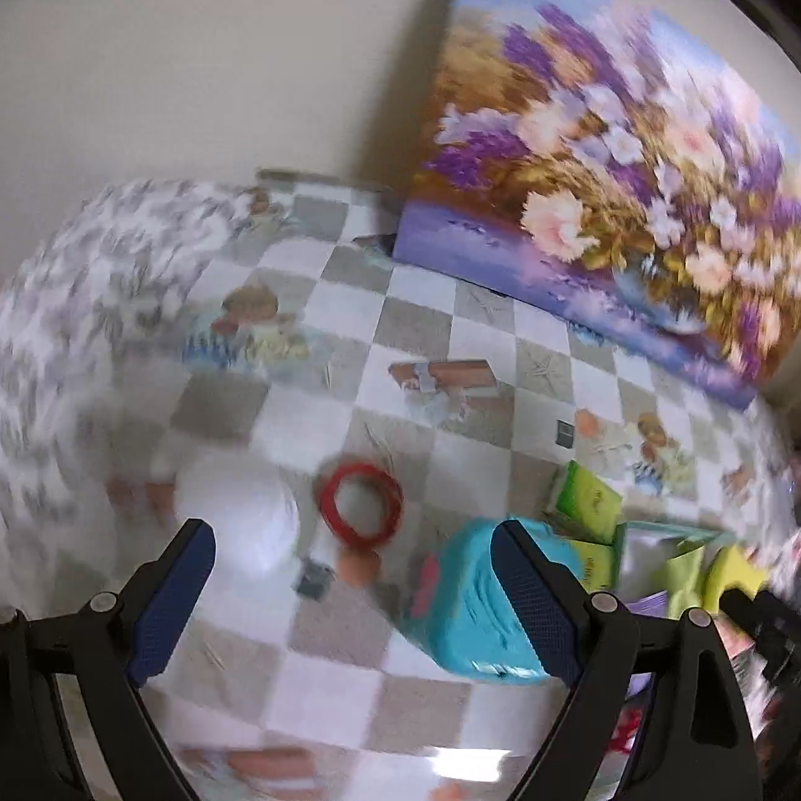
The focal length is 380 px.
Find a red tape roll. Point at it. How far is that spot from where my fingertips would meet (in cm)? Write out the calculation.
Where the fingertips would meet: at (349, 520), depth ≈ 13.1 cm
Red tape roll: at (367, 472), depth ≈ 25.9 cm
Forward = object depth − fingertip depth = 25.9 − 13.1 = 12.8 cm
Right of the fingertips ≈ 1.2 cm
Down from the fingertips ≈ 0.0 cm
Distance = √(forward² + right² + down²) = √(12.8² + 1.2² + 0.0²) = 12.9 cm
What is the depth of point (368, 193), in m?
0.369
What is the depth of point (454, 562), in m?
0.176
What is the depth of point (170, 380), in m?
0.291
